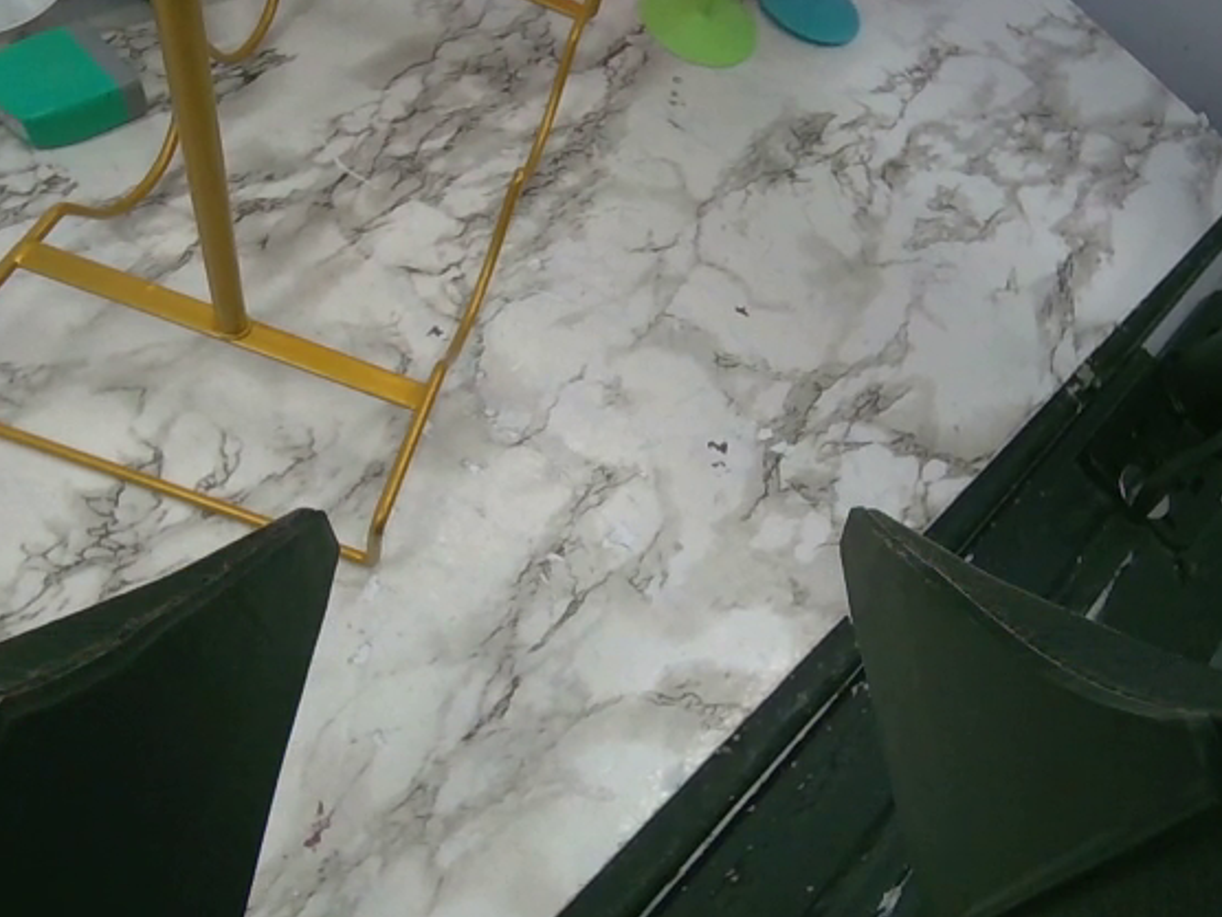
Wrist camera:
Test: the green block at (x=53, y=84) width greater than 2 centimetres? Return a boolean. true
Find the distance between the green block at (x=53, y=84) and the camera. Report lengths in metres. 0.359 metres, roughly.
